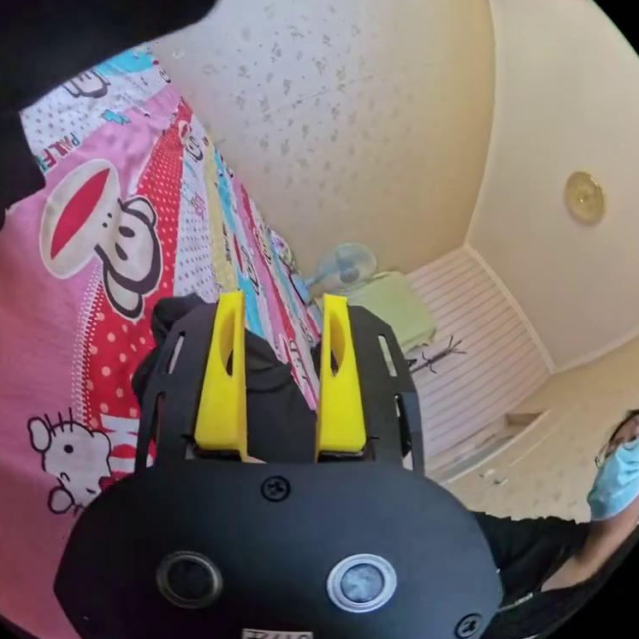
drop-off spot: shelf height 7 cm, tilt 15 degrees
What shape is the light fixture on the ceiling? Round
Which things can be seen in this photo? A black and yellow gripper, cartoon-print bedding, dark cloth, a fan, a ceiling light, a coat rack and a person in a face mask.
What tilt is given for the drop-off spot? 15 degrees
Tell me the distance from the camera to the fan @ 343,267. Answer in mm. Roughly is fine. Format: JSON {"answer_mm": 1714}
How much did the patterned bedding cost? The photo can't show that
